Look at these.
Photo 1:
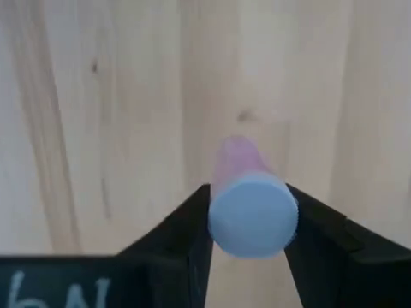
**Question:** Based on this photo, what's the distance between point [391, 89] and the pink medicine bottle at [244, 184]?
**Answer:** 9.7 in

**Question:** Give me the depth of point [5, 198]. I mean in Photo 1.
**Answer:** 9.1 in

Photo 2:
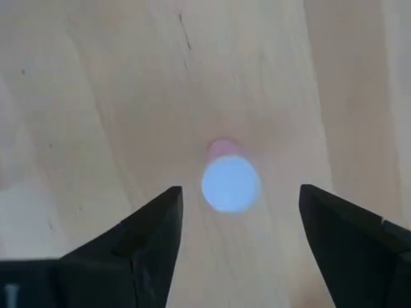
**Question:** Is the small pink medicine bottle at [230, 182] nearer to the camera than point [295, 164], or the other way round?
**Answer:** the small pink medicine bottle at [230, 182]

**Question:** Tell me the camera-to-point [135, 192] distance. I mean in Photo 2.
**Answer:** 7.6 in

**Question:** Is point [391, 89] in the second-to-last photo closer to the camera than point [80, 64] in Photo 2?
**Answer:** no

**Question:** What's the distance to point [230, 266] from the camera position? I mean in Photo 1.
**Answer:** 11.0 in

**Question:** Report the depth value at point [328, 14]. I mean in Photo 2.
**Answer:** 6.6 in

